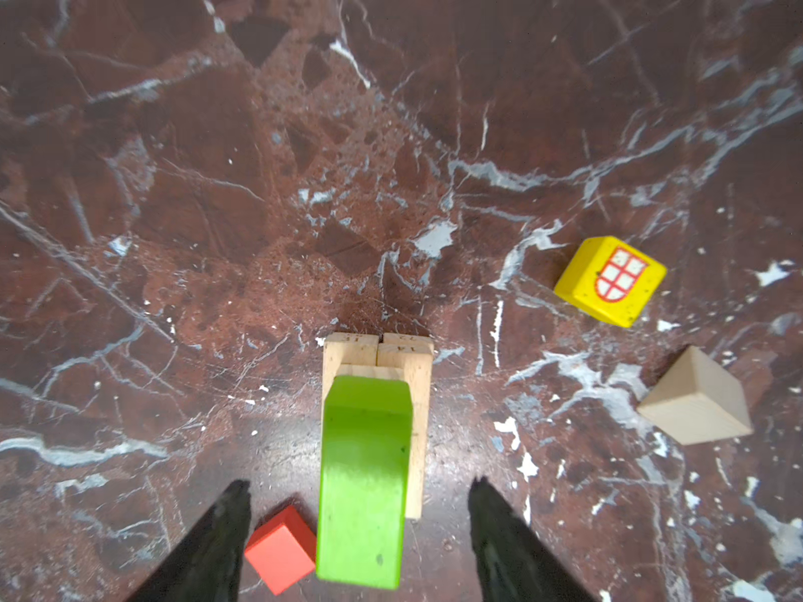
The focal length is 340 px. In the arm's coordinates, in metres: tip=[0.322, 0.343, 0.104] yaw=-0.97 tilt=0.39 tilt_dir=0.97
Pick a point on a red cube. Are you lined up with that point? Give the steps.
Red cube: pixel (279, 550)
Where the gripper would land: (359, 461)
Error right in the picture: about -0.052 m
Error up in the picture: about -0.084 m
Picture right, in the arm's axes = (cos(yaw), sin(yaw)) = (cos(-0.97), sin(-0.97)) = (0.565, -0.825)
Picture up, in the arm's axes = (-sin(yaw), cos(yaw)) = (0.825, 0.565)
Move = error right * picture right + error up * picture up = -0.052 * (0.565, -0.825) + (-0.084) * (0.825, 0.565) = (-0.099, -0.005) m
New position = tip + move = (0.322, 0.343) + (-0.099, -0.005) = (0.223, 0.338) m
Length of the move = sqrt((-0.099)^2 + (-0.005)^2) = 0.099 m
Lined up (within 0.02 m)? 0.099 >= 0.02, so no
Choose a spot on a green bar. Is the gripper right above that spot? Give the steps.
Green bar: pixel (366, 431)
Where the gripper would land: (359, 461)
Error right in the picture: about 0.002 m
Error up in the picture: about 0.011 m
Picture right, in the arm's axes = (cos(yaw), sin(yaw)) = (cos(-0.97), sin(-0.97)) = (0.565, -0.825)
Picture up, in the arm's axes = (-sin(yaw), cos(yaw)) = (0.825, 0.565)
Move = error right * picture right + error up * picture up = 0.002 * (0.565, -0.825) + 0.011 * (0.825, 0.565) = (0.010, 0.005) m
New position = tip + move = (0.322, 0.343) + (0.010, 0.005) = (0.332, 0.348) m
Length of the move = sqrt(0.010^2 + 0.005^2) = 0.011 m
Lined up (within 0.02 m)? 0.011 < 0.02, so yes
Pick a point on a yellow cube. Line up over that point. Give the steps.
Yellow cube: pixel (611, 279)
Where the gripper would land: (359, 461)
Error right in the picture: about 0.104 m
Error up in the picture: about 0.055 m
Picture right, in the arm's axes = (cos(yaw), sin(yaw)) = (cos(-0.97), sin(-0.97)) = (0.565, -0.825)
Picture up, in the arm's axes = (-sin(yaw), cos(yaw)) = (0.825, 0.565)
Move = error right * picture right + error up * picture up = 0.104 * (0.565, -0.825) + 0.055 * (0.825, 0.565) = (0.104, -0.055) m
New position = tip + move = (0.322, 0.343) + (0.104, -0.055) = (0.426, 0.288) m
Length of the move = sqrt(0.104^2 + (-0.055)^2) = 0.118 m
Lined up to begin with (within 0.02 m)? 0.118 >= 0.02, so no
